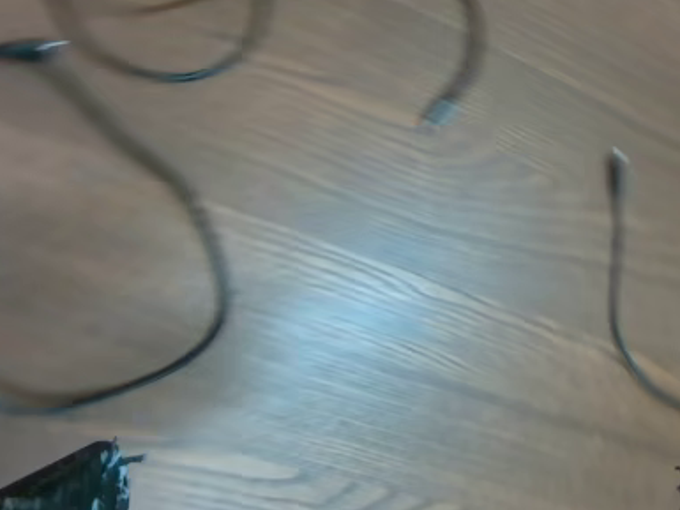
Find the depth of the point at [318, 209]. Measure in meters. 0.437m
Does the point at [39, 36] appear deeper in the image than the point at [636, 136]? No
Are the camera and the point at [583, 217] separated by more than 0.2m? Yes
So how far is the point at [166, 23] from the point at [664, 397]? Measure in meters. 0.516m
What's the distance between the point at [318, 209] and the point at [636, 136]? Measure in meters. 0.314m
